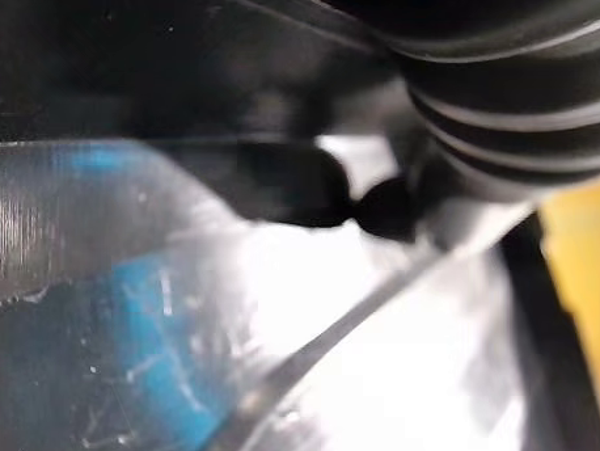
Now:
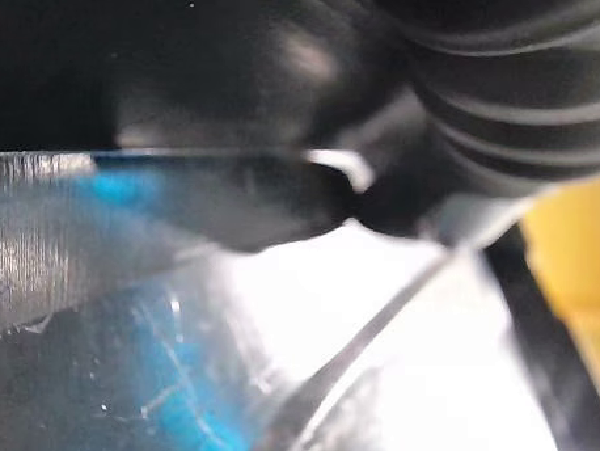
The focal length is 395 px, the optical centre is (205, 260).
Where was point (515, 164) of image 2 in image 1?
on the gripper
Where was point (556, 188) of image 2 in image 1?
on the gripper
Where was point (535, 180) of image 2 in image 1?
on the gripper
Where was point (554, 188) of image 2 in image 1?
on the gripper
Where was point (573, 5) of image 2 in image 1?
on the gripper
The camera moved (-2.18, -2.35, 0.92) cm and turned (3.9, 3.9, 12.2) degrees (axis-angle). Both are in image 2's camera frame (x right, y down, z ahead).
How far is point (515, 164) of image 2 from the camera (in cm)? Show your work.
In image 1: it moves with the camera, so can't triangulate
Depth by eye ≈ 7.3 cm
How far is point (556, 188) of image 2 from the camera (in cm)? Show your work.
In image 1: it moves with the camera, so can't triangulate
Depth by eye ≈ 7.2 cm
